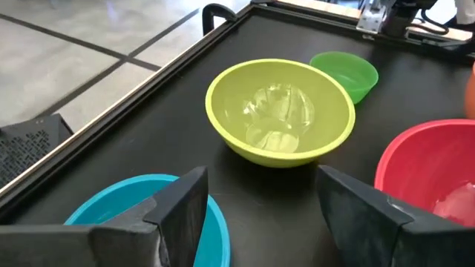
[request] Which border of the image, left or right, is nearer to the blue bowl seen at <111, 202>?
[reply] Left.
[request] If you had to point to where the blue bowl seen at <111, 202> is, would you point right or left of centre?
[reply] Left.
